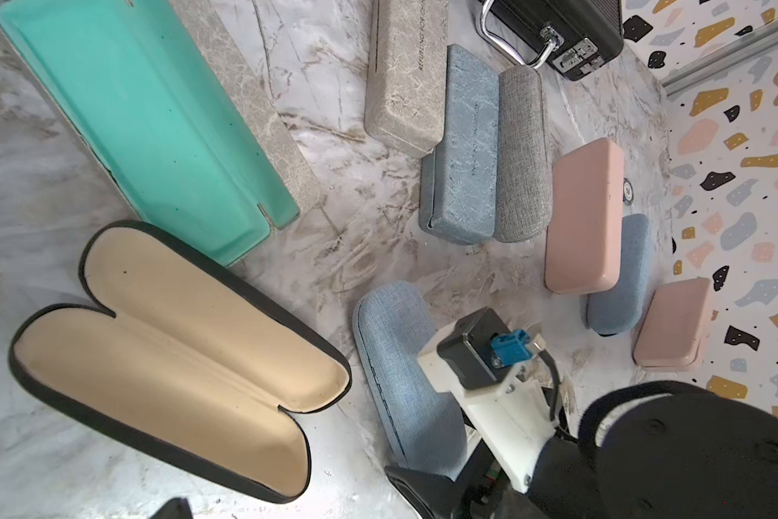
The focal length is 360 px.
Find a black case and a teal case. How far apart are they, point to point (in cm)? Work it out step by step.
Black case: pixel (570, 0), depth ≈ 39.2 cm
Teal case: pixel (105, 45), depth ≈ 20.8 cm
Offset across the image ≈ 41.4 cm
Depth offset = 39.2 − 20.8 = 18.4 cm
Total distance = √(offset across the image² + depth offset²) = √(41.4² + 18.4²) = 45.3 cm
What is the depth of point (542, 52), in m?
0.436
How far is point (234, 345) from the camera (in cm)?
22.7
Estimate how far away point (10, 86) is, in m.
0.188
